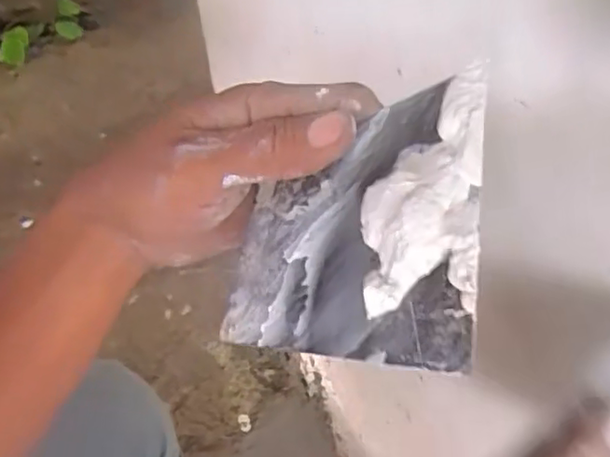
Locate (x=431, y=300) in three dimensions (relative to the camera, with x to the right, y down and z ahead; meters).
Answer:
(0.035, 0.020, 0.175)

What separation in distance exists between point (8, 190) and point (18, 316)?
2.113 ft

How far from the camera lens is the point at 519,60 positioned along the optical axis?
0.24 m

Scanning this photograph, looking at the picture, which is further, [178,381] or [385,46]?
[178,381]

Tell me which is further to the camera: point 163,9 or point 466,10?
point 163,9

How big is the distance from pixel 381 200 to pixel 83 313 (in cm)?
16.0

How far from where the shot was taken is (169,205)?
0.778 ft

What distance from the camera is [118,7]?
131.4cm

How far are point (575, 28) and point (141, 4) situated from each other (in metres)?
1.25

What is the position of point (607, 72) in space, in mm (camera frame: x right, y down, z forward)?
(103, -53, 214)

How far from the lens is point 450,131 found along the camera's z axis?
19.0cm

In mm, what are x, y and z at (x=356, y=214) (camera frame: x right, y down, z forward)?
(17, -5, 209)

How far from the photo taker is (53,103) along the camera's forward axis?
1.01 m

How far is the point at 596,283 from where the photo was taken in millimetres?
261

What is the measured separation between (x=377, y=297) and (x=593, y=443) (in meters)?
0.10

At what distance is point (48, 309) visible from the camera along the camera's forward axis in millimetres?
280

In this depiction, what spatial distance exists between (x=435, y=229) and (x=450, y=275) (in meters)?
0.01

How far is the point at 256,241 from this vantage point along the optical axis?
23.7cm

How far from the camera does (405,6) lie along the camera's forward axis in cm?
28.4

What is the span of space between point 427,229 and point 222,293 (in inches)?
20.98

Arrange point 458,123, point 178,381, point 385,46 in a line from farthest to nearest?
point 178,381 → point 385,46 → point 458,123

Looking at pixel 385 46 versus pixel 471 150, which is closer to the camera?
pixel 471 150

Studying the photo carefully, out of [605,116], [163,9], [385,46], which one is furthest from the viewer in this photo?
[163,9]
